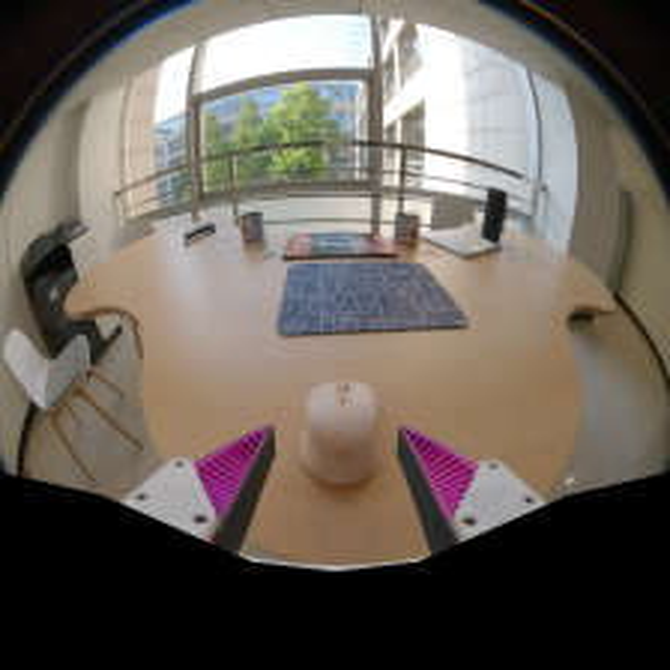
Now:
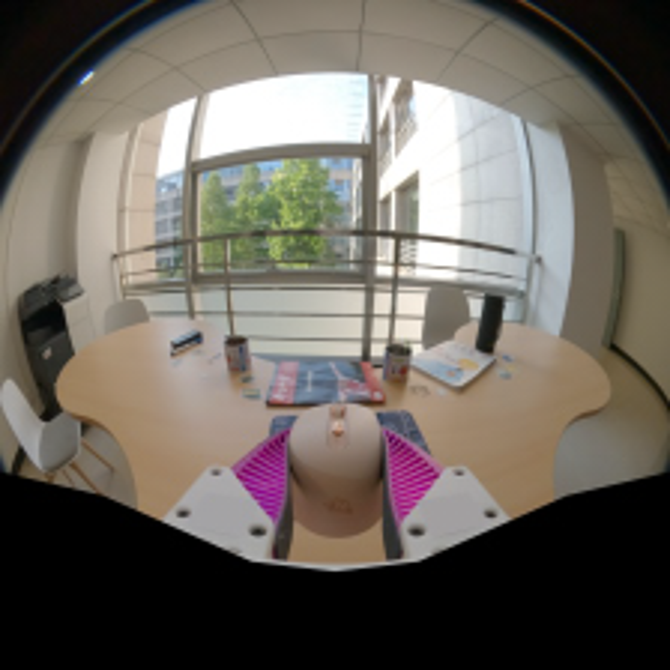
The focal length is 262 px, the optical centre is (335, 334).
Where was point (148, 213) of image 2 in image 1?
[147, 153]
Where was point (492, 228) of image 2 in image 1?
[498, 155]
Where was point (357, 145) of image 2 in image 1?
[360, 69]
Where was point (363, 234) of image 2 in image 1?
[369, 145]
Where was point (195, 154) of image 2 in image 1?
[196, 89]
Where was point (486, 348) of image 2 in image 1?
[491, 237]
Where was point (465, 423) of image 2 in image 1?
[475, 278]
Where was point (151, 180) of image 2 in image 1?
[148, 125]
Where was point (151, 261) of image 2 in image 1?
[154, 190]
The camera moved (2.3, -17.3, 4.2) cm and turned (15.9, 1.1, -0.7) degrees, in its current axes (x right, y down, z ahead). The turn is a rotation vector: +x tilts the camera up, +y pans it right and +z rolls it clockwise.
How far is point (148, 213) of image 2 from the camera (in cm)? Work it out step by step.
Same point in image 1: (147, 153)
Lens distortion: too large to triangulate
Estimated depth ≈ 195.3 cm
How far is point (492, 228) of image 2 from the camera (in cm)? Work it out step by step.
Same point in image 1: (498, 155)
Lens distortion: too large to triangulate
Estimated depth ≈ 238.2 cm
